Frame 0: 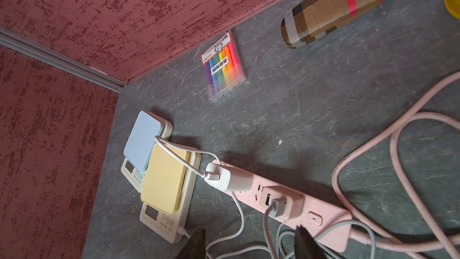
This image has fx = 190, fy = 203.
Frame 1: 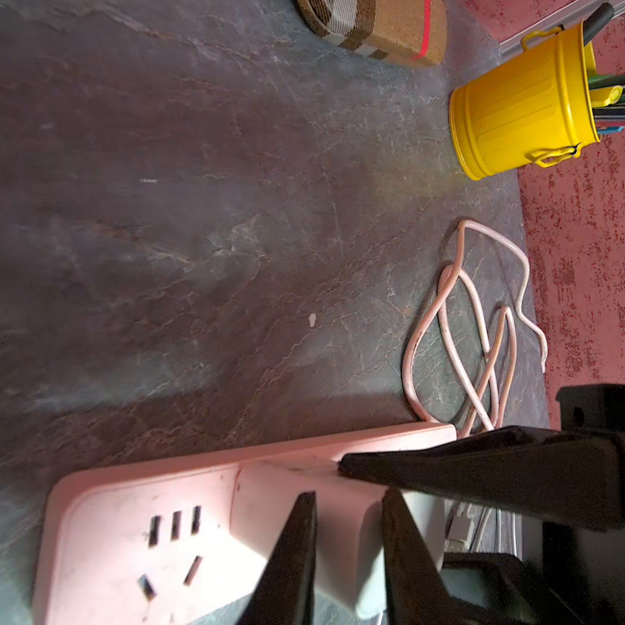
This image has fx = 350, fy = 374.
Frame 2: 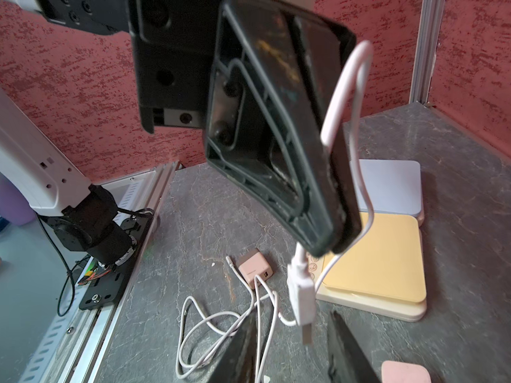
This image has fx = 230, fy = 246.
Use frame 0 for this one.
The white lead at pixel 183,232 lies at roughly 35.5 cm from the camera.
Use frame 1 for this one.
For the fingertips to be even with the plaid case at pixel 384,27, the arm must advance 21.2 cm.
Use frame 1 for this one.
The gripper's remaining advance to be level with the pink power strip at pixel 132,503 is 0.5 cm.
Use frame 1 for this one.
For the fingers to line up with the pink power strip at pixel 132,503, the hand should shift 6.3 cm to the left.
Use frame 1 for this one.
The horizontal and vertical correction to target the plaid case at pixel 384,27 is 2.3 cm to the right and 13.6 cm up.
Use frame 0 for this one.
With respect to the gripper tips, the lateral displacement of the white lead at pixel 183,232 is 12.2 cm to the left.
